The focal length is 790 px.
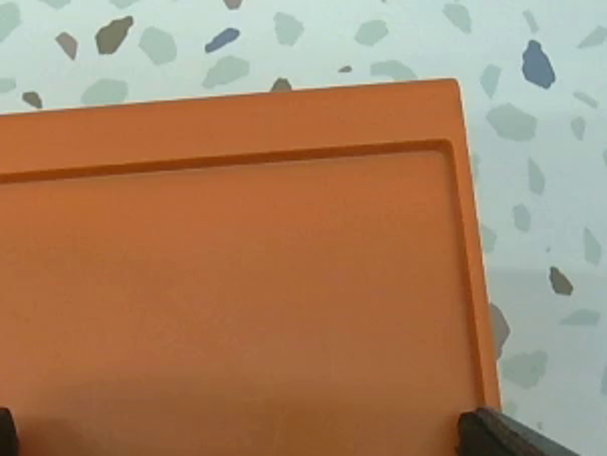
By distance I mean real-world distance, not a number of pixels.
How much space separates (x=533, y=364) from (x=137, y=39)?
20.8 cm

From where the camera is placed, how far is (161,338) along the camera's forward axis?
0.507 feet

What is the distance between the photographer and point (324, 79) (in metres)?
0.34

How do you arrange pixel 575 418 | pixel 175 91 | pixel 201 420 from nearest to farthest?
1. pixel 201 420
2. pixel 575 418
3. pixel 175 91

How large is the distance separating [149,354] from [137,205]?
0.103ft

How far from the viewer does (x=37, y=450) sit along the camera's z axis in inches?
5.82

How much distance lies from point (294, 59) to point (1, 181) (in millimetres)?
195

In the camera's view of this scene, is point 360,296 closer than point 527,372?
Yes

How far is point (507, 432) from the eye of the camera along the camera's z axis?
0.13 metres

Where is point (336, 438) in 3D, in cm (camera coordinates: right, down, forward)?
(0.6, 4.0, 14.9)

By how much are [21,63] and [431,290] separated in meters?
0.24

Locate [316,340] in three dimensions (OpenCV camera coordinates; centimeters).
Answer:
(0.2, 2.2, 15.4)

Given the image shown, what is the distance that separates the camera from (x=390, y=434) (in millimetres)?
149

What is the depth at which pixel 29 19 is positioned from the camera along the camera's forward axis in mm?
343

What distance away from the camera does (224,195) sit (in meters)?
0.16

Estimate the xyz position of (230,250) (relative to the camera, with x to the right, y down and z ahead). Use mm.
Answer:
(-15, 5, 160)

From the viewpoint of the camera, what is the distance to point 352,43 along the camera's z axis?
13.51 inches

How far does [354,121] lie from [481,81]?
186 millimetres

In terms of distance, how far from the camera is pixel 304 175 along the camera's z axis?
0.17 metres

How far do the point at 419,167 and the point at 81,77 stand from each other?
0.21 meters

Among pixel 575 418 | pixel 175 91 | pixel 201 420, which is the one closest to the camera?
pixel 201 420

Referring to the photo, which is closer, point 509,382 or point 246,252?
point 246,252

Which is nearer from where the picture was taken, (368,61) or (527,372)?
(527,372)
